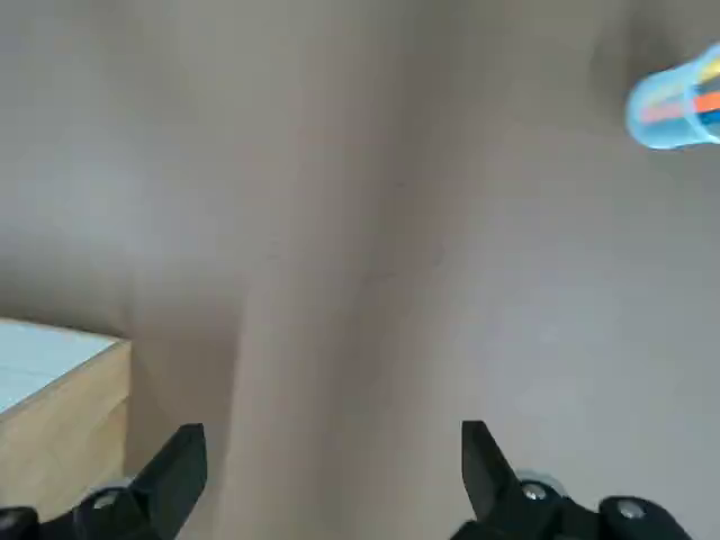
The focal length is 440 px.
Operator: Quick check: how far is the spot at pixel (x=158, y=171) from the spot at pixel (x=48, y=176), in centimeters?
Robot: 13.1
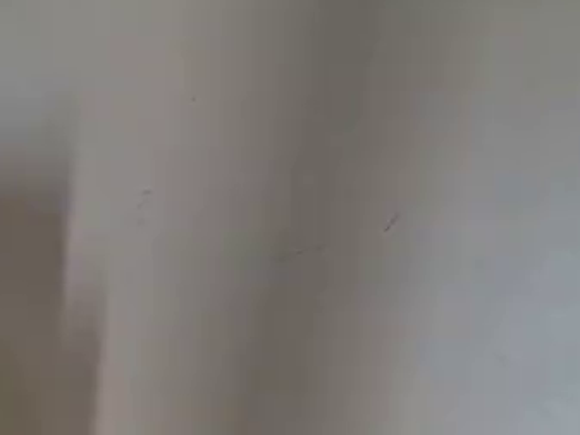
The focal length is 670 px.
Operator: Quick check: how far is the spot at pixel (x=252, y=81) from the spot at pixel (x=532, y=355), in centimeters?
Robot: 30.9
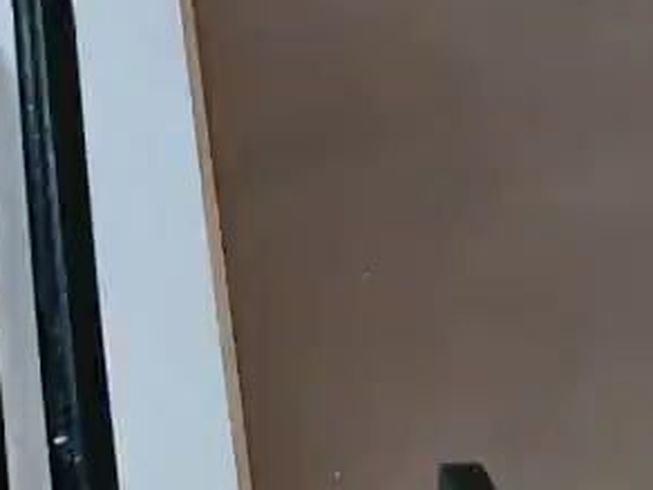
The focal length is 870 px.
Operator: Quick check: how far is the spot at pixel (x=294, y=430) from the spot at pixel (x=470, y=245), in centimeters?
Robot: 8.9
